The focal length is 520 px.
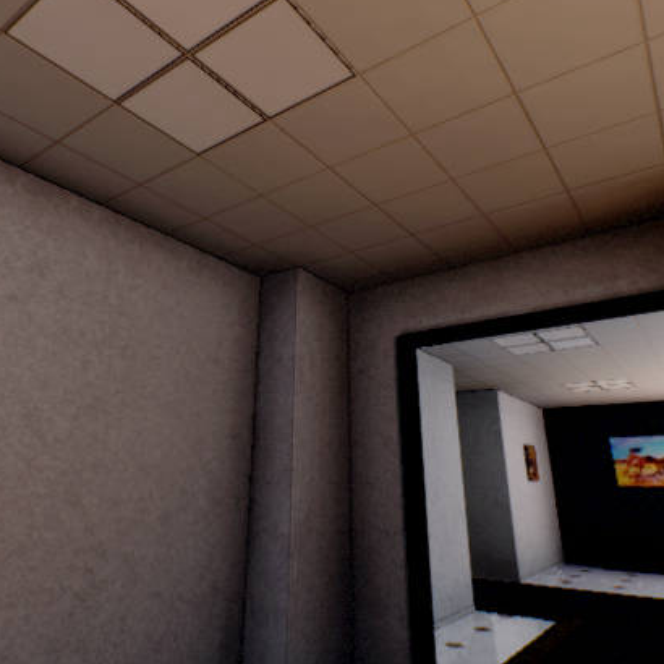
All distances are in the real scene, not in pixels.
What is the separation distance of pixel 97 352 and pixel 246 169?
4.51ft

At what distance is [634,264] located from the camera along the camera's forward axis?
11.2ft

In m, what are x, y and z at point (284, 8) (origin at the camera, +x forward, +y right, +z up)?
(1.77, -0.17, 1.18)

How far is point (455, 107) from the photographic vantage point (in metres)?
2.30

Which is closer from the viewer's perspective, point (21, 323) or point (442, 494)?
point (21, 323)

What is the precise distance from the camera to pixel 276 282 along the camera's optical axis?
4209 mm

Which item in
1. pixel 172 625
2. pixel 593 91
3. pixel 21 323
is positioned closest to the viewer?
pixel 593 91

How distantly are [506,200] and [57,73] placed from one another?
247 cm

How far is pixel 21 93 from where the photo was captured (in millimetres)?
2172

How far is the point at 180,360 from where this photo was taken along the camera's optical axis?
3.51m

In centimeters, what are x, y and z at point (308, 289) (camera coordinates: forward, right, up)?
(418, -19, 37)

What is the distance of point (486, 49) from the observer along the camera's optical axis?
1.97 m

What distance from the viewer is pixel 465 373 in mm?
8146

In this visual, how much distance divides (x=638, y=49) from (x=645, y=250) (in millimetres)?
1716

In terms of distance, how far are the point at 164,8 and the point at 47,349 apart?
186cm

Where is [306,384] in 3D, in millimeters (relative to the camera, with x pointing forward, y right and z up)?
(3978, -195, -377)

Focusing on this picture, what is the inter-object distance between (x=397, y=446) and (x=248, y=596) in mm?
1454

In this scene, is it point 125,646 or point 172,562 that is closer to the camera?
point 125,646

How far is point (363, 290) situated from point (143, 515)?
2467mm

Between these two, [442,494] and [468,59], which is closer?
[468,59]

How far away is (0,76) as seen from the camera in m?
2.08

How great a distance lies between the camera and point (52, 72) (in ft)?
6.74

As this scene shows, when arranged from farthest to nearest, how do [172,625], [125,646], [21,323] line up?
[172,625], [125,646], [21,323]
